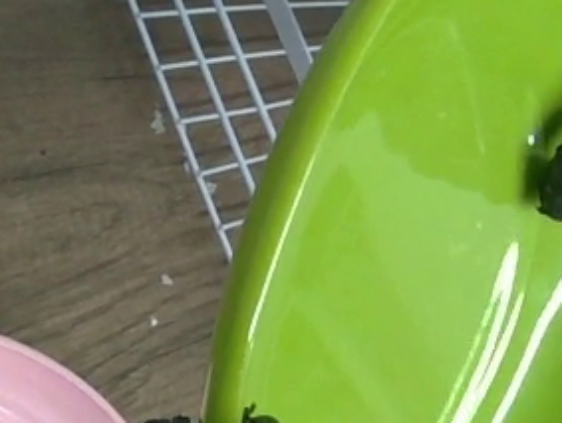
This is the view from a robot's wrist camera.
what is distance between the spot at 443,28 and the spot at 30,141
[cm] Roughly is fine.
About 26 cm.
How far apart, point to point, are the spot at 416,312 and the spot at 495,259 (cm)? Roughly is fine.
Just about 3 cm.
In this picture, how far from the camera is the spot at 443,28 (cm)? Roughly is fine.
Around 14 cm.
